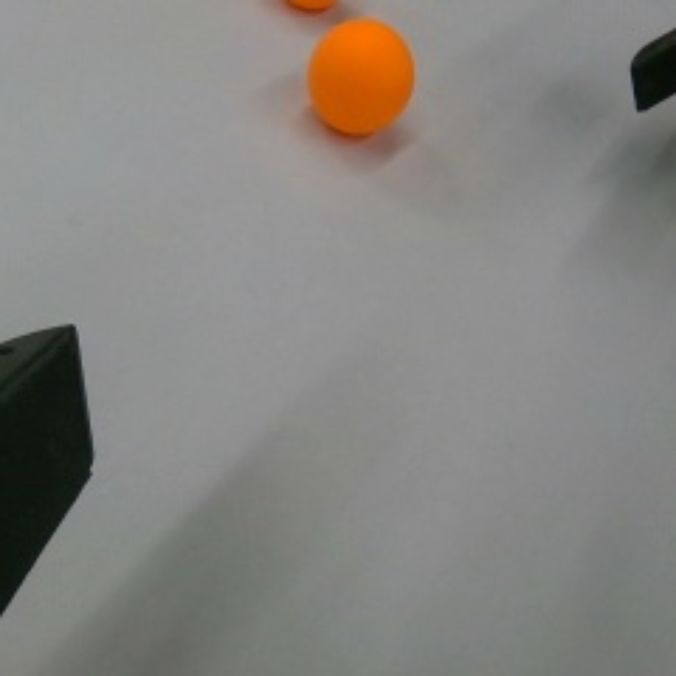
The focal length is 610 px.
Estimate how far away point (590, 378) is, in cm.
20.0
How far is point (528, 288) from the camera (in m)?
0.217
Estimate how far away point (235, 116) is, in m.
0.233
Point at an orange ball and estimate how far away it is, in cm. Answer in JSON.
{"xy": [361, 66], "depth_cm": 21.5}
